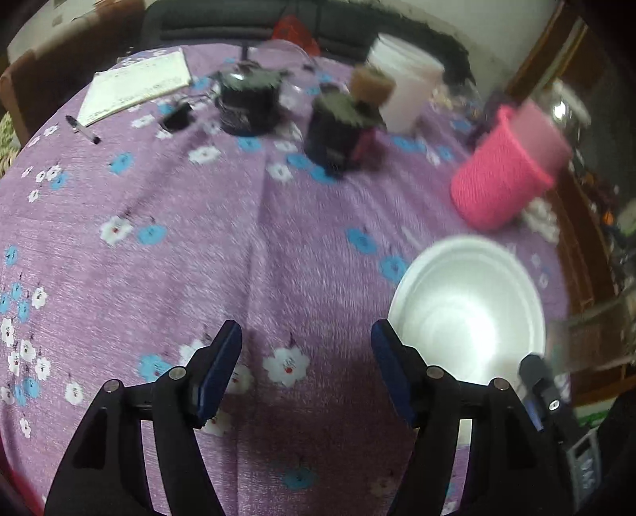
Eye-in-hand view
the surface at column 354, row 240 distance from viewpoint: 6.8 in
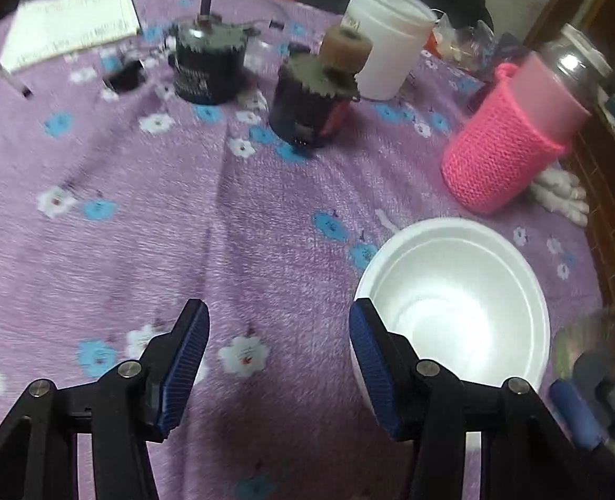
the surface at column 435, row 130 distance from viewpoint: 12.1 in
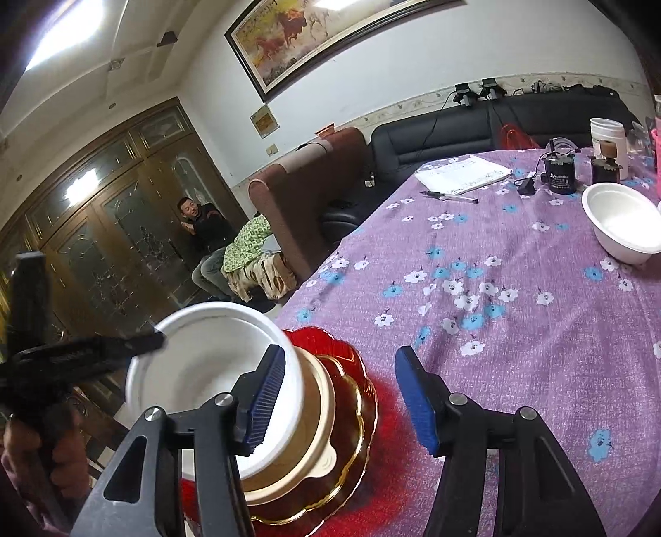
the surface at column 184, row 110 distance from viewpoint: 91.1 in
